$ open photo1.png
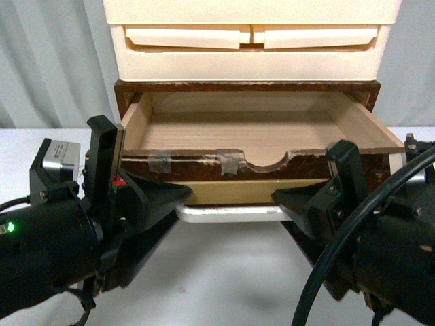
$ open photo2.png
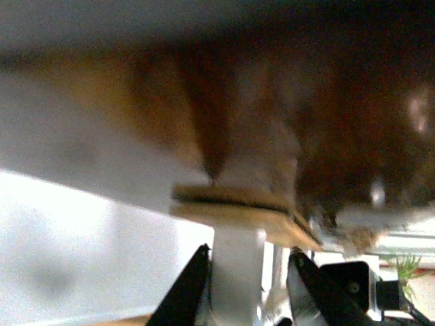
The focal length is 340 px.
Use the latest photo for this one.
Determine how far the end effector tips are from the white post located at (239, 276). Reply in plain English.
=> The gap is 1.8 centimeters.
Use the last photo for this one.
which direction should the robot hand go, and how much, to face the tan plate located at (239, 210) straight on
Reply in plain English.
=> Move 0.2 centimeters left and 2.0 centimeters up to align with the tan plate located at (239, 210).
